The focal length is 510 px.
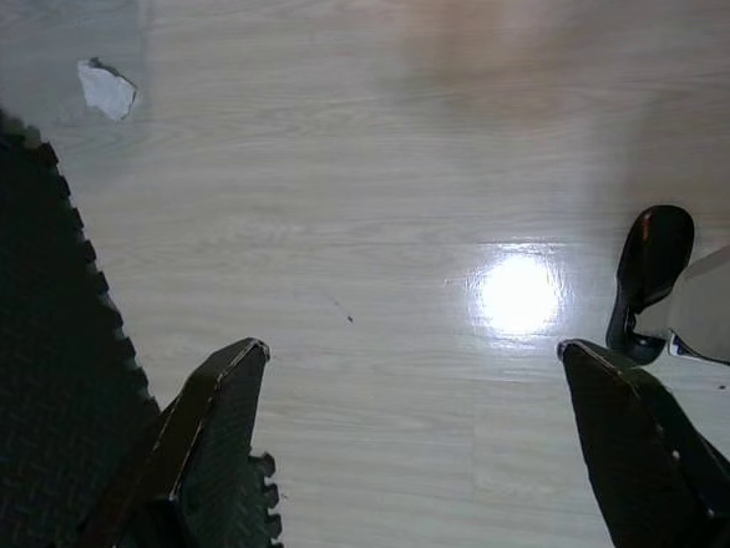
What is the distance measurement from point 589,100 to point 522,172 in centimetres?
10.7

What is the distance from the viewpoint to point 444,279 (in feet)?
2.195

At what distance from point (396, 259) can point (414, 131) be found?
0.167 meters

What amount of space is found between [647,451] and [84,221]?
36.00 inches

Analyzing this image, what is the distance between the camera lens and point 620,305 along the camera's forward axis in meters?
0.598

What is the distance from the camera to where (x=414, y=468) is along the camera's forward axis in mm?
743

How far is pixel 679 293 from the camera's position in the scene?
443mm

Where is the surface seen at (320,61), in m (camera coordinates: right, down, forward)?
(-0.057, -0.273, 0.653)

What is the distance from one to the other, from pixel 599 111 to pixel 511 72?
0.360ft

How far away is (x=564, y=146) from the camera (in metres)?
0.587

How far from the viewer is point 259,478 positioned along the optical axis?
846 millimetres

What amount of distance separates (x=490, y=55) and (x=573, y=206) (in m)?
0.203

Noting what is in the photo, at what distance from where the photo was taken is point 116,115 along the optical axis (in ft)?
2.547

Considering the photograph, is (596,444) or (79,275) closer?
(596,444)

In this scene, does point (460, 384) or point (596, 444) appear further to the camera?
point (460, 384)

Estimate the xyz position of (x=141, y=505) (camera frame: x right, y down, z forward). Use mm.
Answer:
(-28, 29, 65)

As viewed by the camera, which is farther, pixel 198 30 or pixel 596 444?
pixel 198 30

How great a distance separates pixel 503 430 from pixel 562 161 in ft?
1.188

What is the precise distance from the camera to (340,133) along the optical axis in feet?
2.185

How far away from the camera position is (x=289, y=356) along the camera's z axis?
0.766 meters

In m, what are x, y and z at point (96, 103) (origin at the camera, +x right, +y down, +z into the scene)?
(-0.411, -0.261, 0.786)
